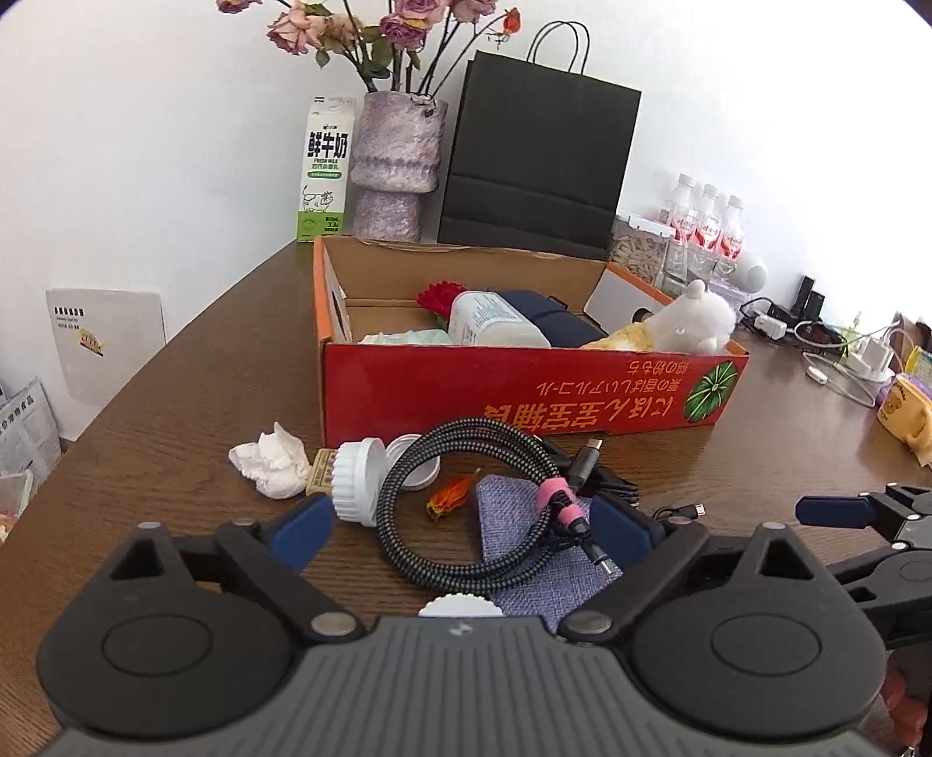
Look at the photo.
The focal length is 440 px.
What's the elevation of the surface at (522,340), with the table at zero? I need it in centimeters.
6.3 centimeters

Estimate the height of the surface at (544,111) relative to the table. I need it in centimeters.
25.0 centimeters

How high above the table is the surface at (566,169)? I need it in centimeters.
16.8 centimeters

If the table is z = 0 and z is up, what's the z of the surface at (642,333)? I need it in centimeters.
6.6 centimeters

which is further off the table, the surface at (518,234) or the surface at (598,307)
the surface at (518,234)

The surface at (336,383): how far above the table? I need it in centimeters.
5.2 centimeters

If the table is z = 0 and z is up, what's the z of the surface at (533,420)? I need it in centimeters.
2.3 centimeters

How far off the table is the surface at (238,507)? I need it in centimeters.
0.0 centimeters

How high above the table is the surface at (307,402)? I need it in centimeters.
0.0 centimeters

